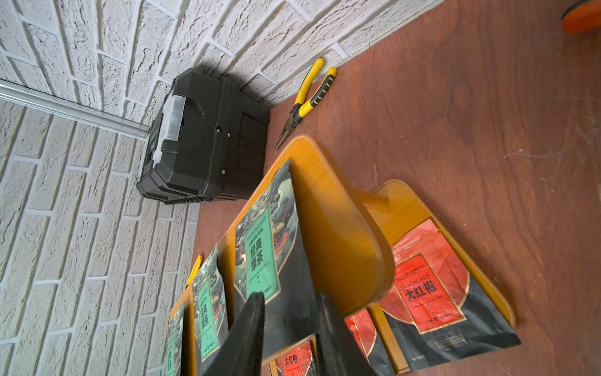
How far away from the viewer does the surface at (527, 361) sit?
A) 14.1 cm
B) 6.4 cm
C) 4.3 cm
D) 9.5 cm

A

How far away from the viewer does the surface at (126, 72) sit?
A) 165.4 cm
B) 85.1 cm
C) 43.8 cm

C

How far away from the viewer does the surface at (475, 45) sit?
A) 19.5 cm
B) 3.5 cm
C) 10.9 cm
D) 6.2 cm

A

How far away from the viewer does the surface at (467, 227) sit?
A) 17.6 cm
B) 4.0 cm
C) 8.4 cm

A

